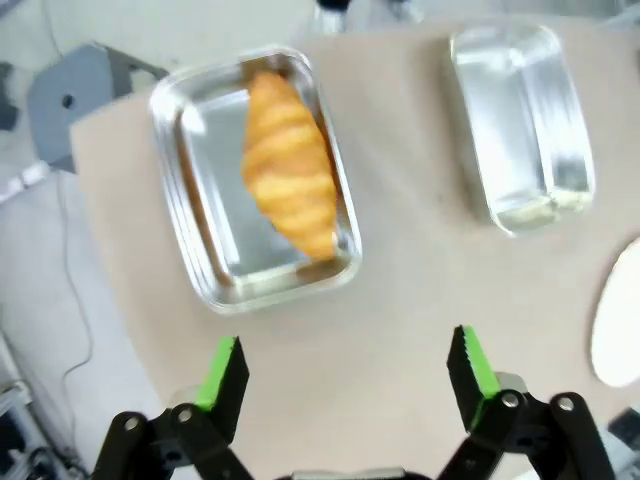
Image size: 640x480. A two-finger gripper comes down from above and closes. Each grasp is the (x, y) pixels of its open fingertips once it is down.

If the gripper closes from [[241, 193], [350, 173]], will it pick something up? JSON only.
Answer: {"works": true}

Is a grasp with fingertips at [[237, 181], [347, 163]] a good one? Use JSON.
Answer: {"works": true}

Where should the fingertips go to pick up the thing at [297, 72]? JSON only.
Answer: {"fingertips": [[234, 183], [348, 153]]}

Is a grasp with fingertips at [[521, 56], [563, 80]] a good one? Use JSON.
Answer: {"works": false, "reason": "off_balance"}

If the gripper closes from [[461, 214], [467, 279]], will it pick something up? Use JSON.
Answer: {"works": false, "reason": "finger_hits_object"}

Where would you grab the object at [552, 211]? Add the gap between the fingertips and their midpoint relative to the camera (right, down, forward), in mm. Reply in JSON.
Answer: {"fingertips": [[443, 159], [481, 146]], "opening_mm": 41, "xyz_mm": [123, -80, 290]}

